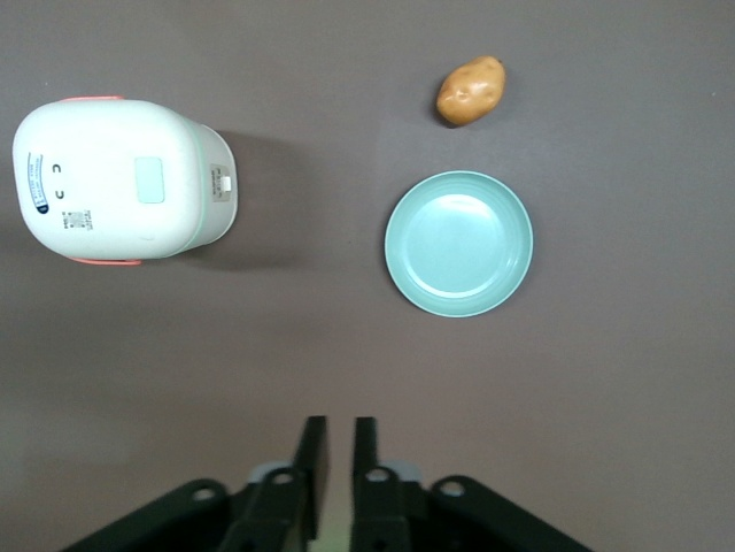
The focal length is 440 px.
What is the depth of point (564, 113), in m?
0.58
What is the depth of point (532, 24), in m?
0.57
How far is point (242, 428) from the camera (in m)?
0.68
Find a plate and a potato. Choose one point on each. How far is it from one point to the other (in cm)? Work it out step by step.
Plate: pixel (461, 232), depth: about 60.7 cm
Potato: pixel (471, 92), depth: about 53.4 cm
Difference in the image plane: about 16.3 cm
Depth difference = 60.7 - 53.4 = 7.3 cm
Total distance = sqrt(difference in the image plane^2 + depth difference^2) = sqrt(16.3^2 + 7.3^2) = 17.9 cm
